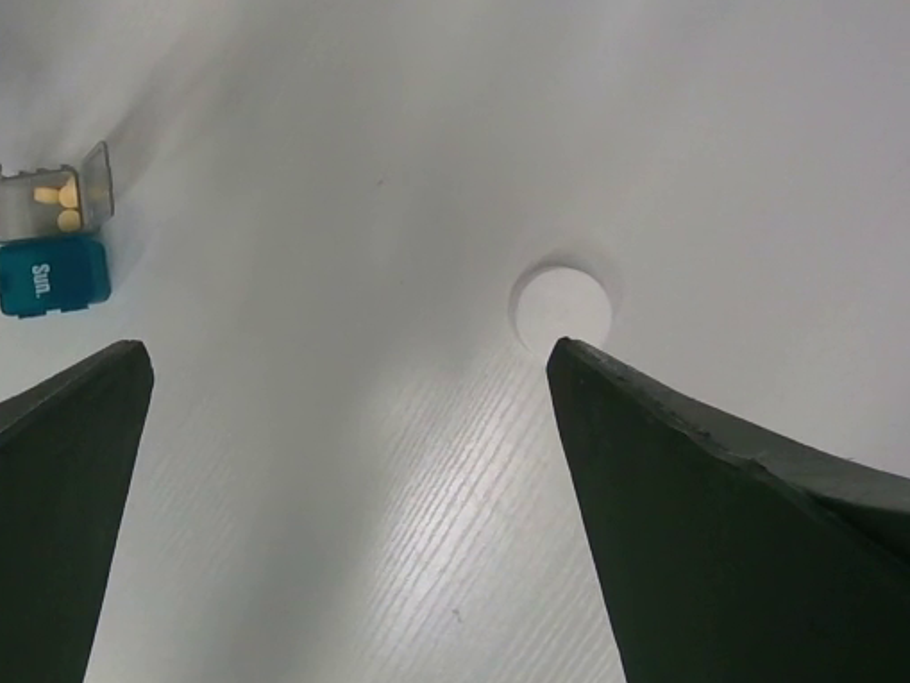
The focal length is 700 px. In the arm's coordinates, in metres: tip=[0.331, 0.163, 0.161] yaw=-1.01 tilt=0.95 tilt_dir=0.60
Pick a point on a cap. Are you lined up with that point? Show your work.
Cap: at (562, 306)
Going straight down, the gripper lands at: (368, 338)
Offset right in the image ≈ 0.079 m
Offset up in the image ≈ 0.013 m
Image right, in the arm's axes = (cos(yaw), sin(yaw)) = (cos(-1.01), sin(-1.01)) = (0.532, -0.847)
Image up, in the arm's axes = (-sin(yaw), cos(yaw)) = (0.847, 0.532)
Move = offset right × image right + offset up × image up = 0.079 × (0.532, -0.847) + 0.013 × (0.847, 0.532) = (0.053, -0.060) m
Target = tip + move = (0.331, 0.163) + (0.053, -0.060) = (0.384, 0.103) m
Distance to move = √(0.053² + (-0.060)²) = 0.080 m
Lined up (within 0.02 m)? 0.080 ≥ 0.02, so no
